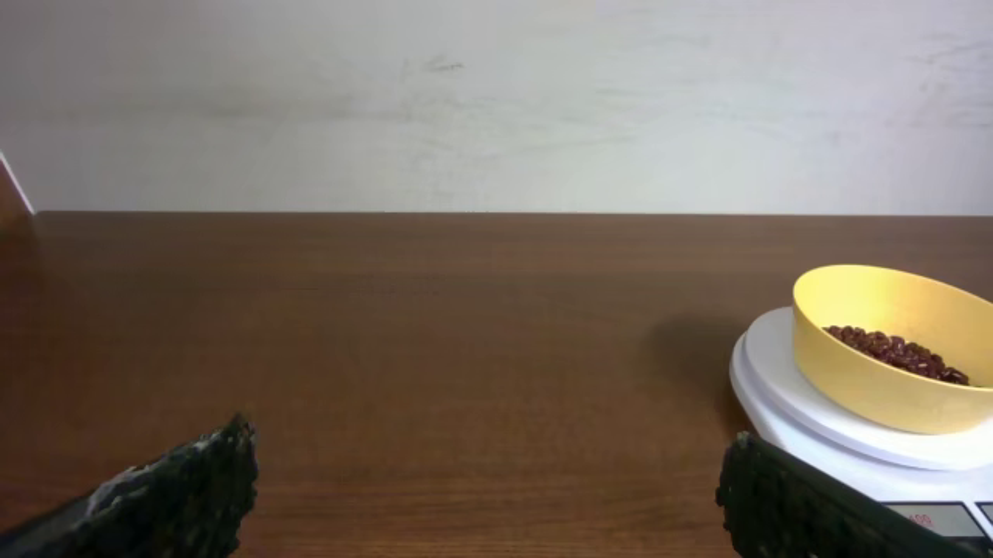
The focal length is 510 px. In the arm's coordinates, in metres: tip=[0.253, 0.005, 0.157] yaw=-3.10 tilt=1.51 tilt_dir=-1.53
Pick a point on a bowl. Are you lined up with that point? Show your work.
Bowl: pixel (891, 386)
Going straight down, the gripper lands: below the picture
Error right in the picture: about 0.199 m
Error up in the picture: about 0.126 m
Picture right, in the arm's axes = (cos(yaw), sin(yaw)) = (cos(-3.10), sin(-3.10)) = (-0.999, -0.042)
Picture up, in the arm's axes = (-sin(yaw), cos(yaw)) = (0.042, -0.999)
Move = error right * picture right + error up * picture up = 0.199 * (-0.999, -0.042) + 0.126 * (0.042, -0.999) = (-0.194, -0.134) m
New position = tip + move = (0.253, 0.005) + (-0.194, -0.134) = (0.059, -0.129) m
Distance to move = sqrt((-0.194)^2 + (-0.134)^2) = 0.236 m
Lined up (within 0.02 m)? 0.236 >= 0.02, so no
